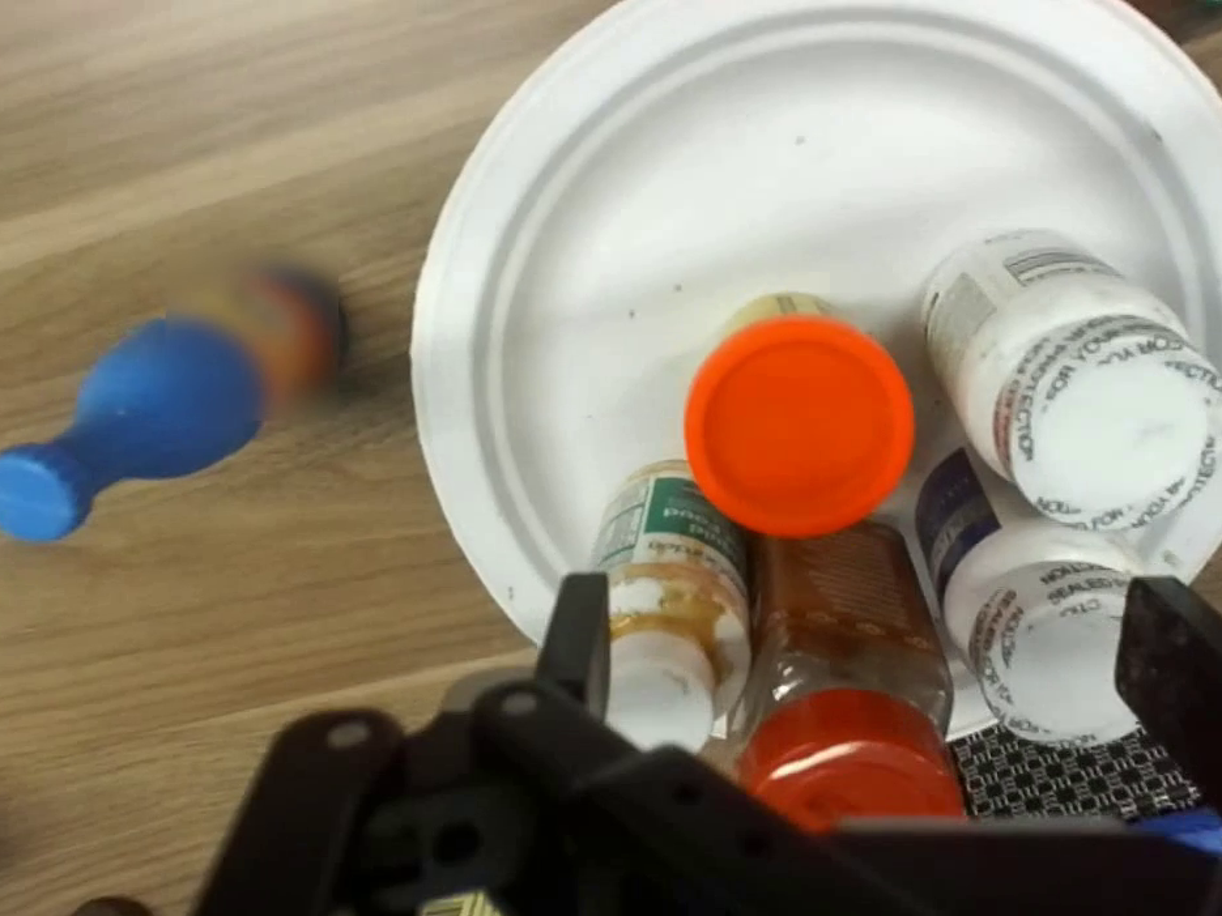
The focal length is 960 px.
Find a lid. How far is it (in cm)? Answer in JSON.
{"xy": [796, 416], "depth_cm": 21.1}
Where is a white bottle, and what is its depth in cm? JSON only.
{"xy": [1086, 393], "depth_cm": 17.2}
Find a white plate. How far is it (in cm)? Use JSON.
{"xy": [744, 148], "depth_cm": 23.8}
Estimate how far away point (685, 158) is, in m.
0.239
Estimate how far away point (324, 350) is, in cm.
25.1
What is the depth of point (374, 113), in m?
0.240
